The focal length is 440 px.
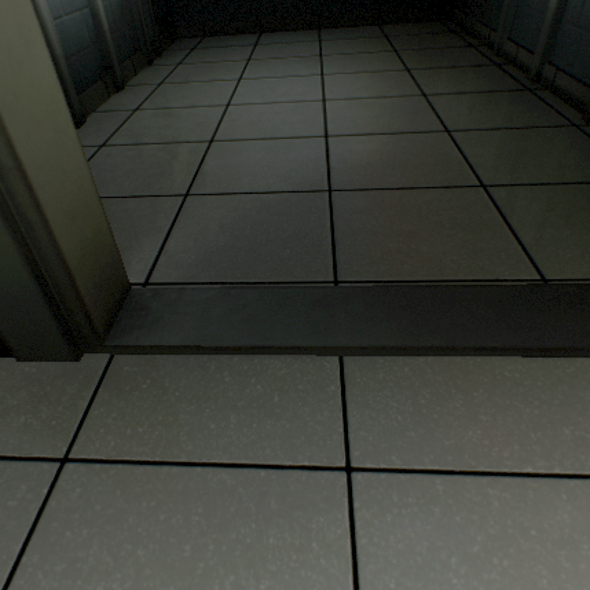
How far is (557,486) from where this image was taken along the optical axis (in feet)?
2.36

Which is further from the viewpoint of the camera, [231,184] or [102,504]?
[231,184]

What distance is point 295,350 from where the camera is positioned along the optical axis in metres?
0.93

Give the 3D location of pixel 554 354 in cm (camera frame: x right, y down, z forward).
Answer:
(52, 12, 91)

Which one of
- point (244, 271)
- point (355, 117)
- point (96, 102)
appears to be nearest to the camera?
point (244, 271)

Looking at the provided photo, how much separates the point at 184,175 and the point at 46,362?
3.09 feet

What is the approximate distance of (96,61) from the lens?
2.40 metres

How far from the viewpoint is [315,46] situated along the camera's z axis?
10.8 feet

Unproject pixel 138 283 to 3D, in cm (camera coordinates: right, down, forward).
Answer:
(-42, -3, 115)

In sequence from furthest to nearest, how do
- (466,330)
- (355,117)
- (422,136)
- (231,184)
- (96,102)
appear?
(96,102) → (355,117) → (422,136) → (231,184) → (466,330)

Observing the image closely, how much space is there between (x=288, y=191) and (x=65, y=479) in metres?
1.09

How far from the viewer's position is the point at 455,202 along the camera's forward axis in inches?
55.5

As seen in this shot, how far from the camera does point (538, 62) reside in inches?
88.3

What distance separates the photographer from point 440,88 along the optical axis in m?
2.32

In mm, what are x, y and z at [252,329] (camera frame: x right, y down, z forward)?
(-96, 75, 966)

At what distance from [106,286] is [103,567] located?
0.55m

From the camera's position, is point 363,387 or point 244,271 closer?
point 363,387

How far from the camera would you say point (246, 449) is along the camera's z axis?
776 millimetres

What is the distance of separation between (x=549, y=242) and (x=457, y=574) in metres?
0.92

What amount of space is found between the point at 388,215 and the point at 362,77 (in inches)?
61.6

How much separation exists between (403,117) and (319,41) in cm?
181

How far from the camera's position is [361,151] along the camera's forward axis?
1.75m

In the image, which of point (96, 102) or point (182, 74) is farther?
point (182, 74)
